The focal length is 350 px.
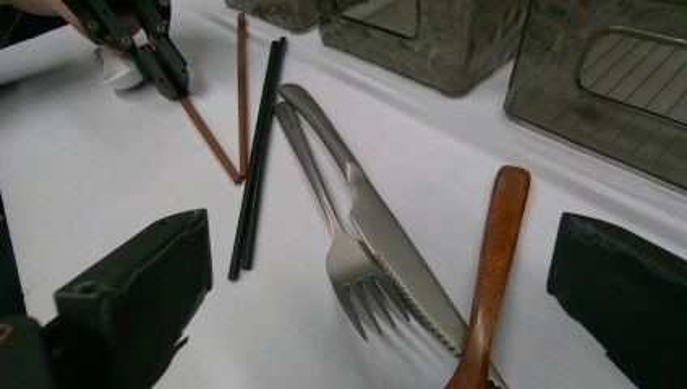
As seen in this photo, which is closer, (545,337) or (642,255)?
(642,255)

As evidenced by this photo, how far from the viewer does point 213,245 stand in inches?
7.33

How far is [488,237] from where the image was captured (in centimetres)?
15.7

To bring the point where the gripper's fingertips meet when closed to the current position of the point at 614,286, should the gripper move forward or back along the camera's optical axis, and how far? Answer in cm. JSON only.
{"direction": "back", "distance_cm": 4.3}

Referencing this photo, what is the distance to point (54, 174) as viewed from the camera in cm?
25.1

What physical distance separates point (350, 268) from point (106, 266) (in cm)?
11.1

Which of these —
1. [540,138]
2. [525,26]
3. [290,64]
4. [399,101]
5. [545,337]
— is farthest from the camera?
[290,64]

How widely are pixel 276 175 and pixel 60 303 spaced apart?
0.531ft

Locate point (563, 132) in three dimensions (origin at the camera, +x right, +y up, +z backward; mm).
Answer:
(119, 35, -189)

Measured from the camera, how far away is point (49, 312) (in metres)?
0.176

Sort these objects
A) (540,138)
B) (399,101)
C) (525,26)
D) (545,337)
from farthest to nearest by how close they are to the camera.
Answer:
(399,101)
(540,138)
(525,26)
(545,337)

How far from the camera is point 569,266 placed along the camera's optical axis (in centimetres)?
7.9

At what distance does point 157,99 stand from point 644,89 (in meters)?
0.347

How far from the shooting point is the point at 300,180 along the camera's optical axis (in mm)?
207

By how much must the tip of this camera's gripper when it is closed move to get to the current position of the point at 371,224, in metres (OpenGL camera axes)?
(0.006, -0.006, -0.061)

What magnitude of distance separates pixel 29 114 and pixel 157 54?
148mm

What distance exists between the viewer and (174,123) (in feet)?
0.880

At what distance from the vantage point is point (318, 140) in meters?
0.227

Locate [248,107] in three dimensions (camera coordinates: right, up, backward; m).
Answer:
(-0.071, 0.067, -0.266)

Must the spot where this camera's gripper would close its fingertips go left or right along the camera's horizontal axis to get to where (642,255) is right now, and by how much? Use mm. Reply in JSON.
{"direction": "right", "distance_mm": 46}

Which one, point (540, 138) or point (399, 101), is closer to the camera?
point (540, 138)

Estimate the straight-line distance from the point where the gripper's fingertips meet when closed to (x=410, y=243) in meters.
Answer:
0.058

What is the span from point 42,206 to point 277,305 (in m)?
0.188

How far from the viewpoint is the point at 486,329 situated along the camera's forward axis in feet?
0.422

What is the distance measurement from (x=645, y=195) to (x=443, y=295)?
0.110 meters

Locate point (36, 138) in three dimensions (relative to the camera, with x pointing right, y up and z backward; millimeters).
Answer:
(-252, 47, -288)

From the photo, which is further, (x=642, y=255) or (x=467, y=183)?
(x=467, y=183)
